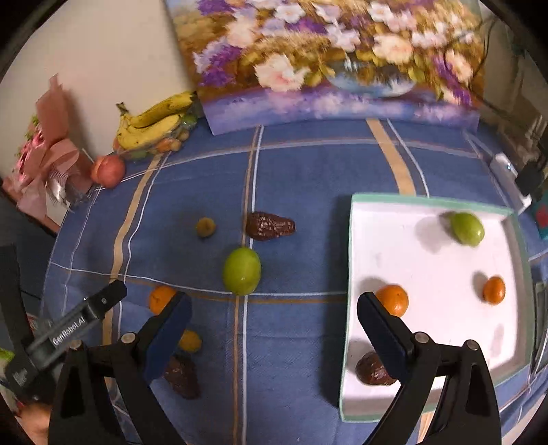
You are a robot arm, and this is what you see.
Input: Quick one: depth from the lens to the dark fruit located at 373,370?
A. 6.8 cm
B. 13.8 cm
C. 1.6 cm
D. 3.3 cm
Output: B
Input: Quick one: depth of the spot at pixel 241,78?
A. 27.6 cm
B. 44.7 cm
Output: A
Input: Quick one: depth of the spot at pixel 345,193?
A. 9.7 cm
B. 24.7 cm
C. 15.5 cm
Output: B
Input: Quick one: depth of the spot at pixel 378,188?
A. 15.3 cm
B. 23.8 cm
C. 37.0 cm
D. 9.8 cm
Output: B
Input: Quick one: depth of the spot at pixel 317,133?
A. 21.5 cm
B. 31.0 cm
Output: B
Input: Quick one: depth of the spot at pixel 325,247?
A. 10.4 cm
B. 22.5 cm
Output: B
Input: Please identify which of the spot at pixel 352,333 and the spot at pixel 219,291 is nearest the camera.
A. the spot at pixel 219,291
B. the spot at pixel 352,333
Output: B
